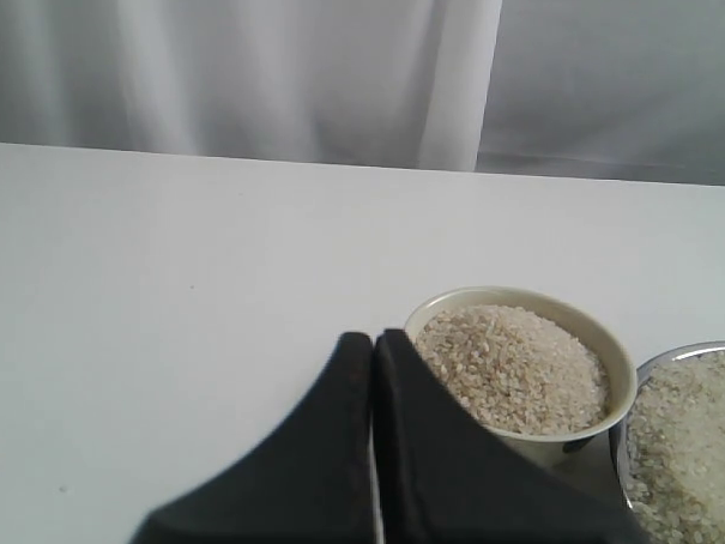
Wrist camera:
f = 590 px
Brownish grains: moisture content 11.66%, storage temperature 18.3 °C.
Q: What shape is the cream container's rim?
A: The cream container's rim is round.
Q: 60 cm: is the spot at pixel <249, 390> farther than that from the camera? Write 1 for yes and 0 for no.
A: 0
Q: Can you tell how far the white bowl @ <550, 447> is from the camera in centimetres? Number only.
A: 27.9
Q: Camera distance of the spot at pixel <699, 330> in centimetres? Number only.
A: 42.7
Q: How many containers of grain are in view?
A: There are two containers of grain in view.
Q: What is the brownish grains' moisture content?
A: The brownish grains' moisture content is 11.66%.
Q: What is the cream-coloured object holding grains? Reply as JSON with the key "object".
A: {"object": "bowl"}
